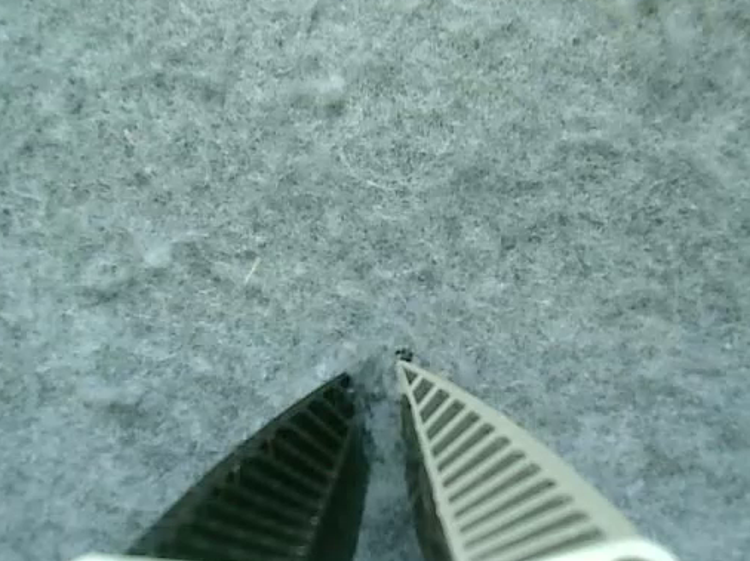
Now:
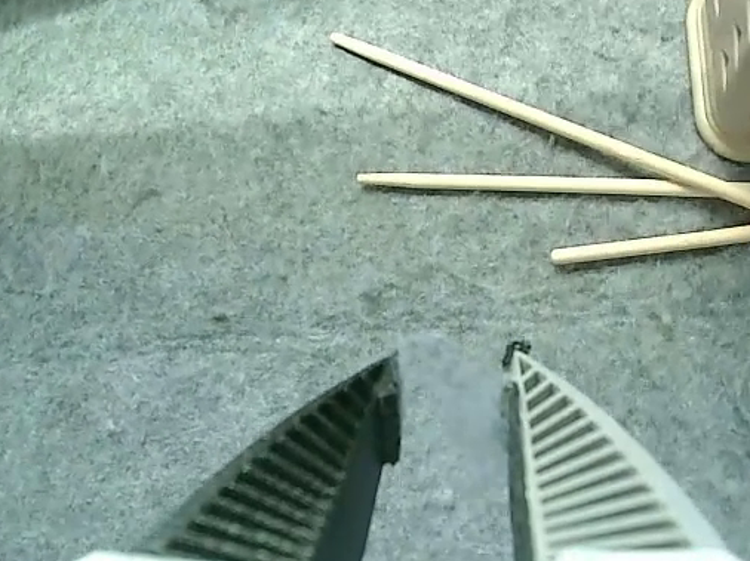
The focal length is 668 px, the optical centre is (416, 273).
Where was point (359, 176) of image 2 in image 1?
out of view
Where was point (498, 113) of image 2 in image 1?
out of view
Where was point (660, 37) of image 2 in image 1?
out of view
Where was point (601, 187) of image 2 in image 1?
out of view
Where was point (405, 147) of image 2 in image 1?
out of view
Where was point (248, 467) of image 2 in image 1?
on the gripper
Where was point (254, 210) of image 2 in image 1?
out of view
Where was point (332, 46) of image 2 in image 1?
out of view
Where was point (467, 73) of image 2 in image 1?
out of view
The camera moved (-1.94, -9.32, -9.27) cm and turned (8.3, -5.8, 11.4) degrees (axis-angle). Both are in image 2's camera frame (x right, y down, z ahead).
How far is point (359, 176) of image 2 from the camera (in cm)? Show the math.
Same point in image 1: out of view, so can't triangulate
Depth by eye ≈ 26.1 cm
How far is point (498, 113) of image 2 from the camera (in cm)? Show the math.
Same point in image 1: out of view, so can't triangulate
Depth by eye ≈ 26.0 cm
